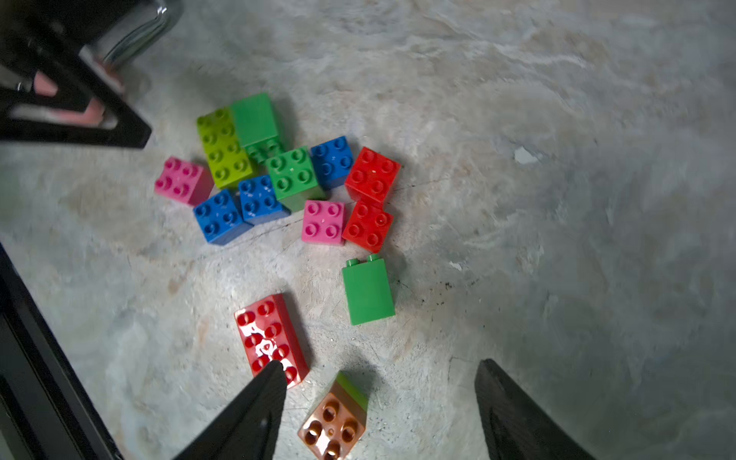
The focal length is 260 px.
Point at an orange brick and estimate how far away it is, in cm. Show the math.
Location: (332, 424)
Endpoints: (316, 406), (360, 438)
Size in the image = sqrt((360 - 316)**2 + (438 - 406)**2) = 54 px
Real size ~ 3.2 cm
Depth = focal length * real size / size in the image = 260 * 3.2 / 54 = 15.4 cm
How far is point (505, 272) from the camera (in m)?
0.216
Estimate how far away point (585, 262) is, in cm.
21.7
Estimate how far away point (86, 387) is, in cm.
20.4
